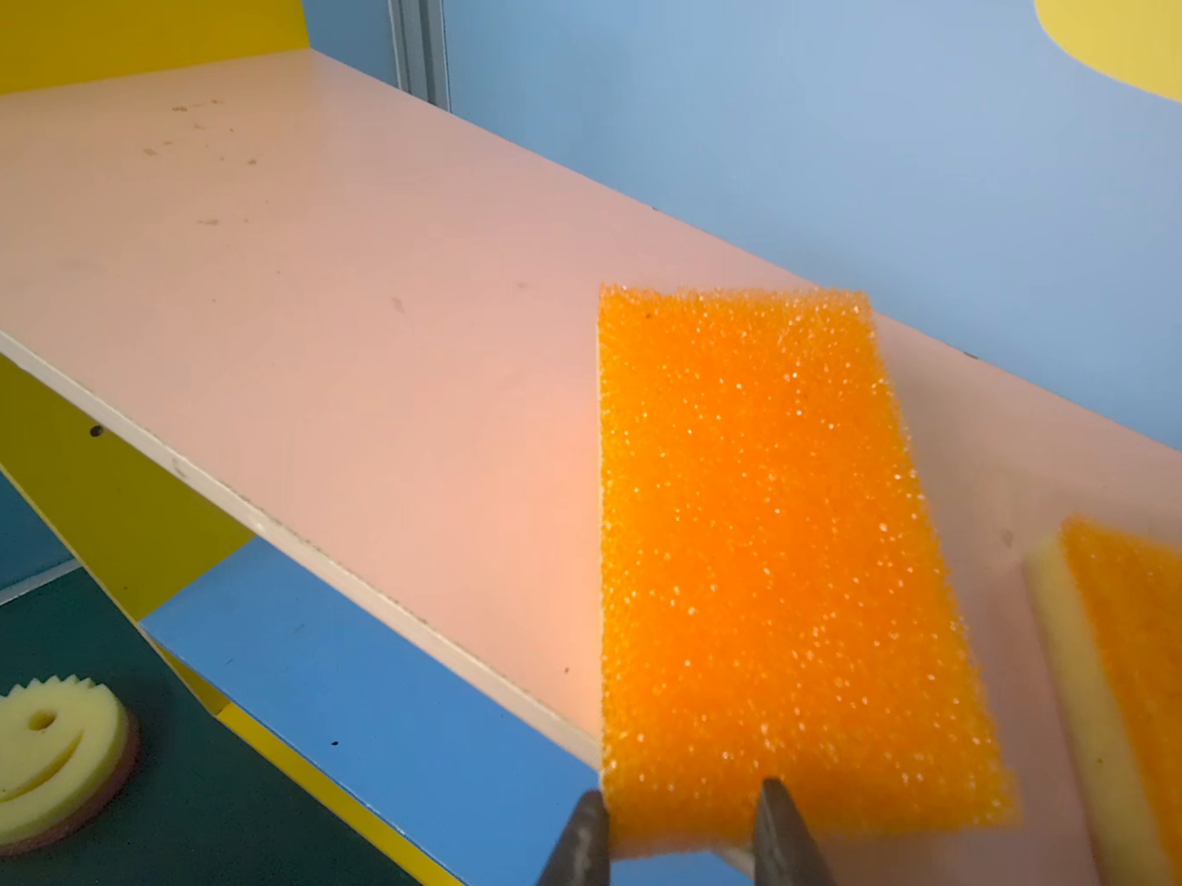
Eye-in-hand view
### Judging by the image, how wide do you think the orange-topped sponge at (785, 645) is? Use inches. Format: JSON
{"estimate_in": 2.8}

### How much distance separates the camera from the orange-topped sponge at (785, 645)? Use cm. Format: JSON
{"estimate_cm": 11.1}

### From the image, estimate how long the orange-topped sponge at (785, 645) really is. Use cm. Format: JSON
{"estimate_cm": 12.6}

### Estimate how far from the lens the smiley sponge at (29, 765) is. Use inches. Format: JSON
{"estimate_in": 15.6}

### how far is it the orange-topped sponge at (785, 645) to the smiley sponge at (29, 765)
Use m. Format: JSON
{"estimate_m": 0.558}

